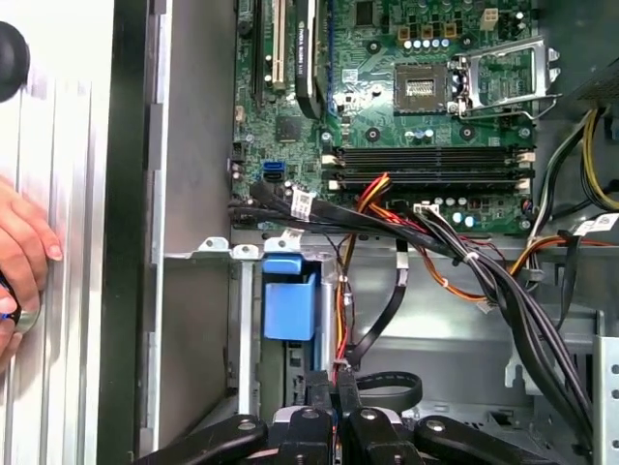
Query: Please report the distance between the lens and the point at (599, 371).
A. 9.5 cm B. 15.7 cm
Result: B. 15.7 cm
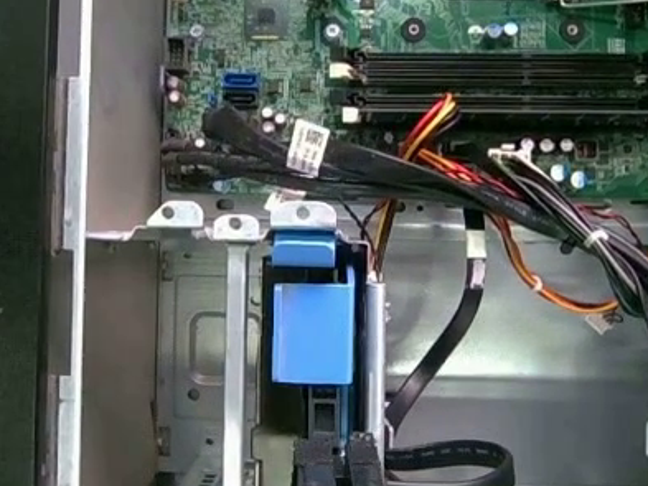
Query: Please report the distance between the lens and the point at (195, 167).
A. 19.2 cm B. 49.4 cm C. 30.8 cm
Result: C. 30.8 cm
